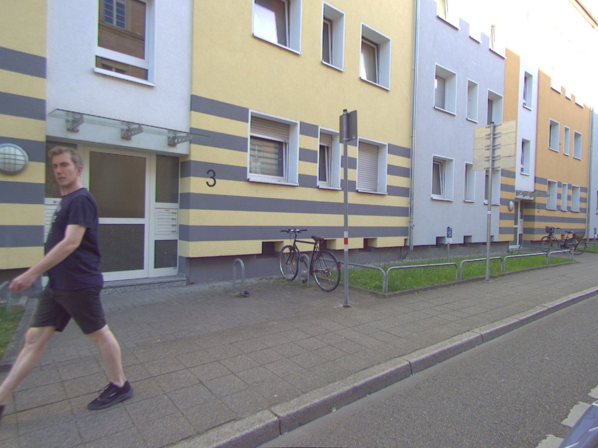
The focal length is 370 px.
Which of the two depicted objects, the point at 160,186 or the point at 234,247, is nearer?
the point at 160,186

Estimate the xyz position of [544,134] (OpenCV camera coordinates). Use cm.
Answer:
(1108, -392, 1653)

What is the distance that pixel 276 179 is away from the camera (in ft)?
26.7

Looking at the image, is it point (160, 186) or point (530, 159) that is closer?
point (160, 186)

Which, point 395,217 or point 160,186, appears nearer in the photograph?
point 160,186

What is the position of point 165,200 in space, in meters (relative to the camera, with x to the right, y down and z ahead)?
(-2.41, -0.41, 6.72)

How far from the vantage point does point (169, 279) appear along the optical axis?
21.2 ft

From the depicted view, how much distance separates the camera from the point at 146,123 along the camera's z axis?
6079 millimetres

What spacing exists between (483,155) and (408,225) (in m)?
2.90

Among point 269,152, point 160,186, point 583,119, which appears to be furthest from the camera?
point 583,119

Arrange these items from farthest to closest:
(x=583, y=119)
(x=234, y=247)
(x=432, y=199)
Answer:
(x=583, y=119)
(x=432, y=199)
(x=234, y=247)

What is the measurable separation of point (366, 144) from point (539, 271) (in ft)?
18.4

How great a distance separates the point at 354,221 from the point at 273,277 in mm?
2850

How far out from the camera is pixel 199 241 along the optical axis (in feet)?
22.0

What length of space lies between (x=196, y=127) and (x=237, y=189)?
1.34 meters

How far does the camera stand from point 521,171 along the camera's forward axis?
50.3ft

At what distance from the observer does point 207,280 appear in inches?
274

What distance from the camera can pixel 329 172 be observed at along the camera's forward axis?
9.00m

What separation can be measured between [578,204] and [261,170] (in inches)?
793

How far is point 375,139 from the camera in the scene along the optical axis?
32.1 ft

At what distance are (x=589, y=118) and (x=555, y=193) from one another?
5.87 metres

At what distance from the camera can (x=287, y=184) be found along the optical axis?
7.94 metres

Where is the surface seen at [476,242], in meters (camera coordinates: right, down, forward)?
(6.54, 0.66, 13.56)
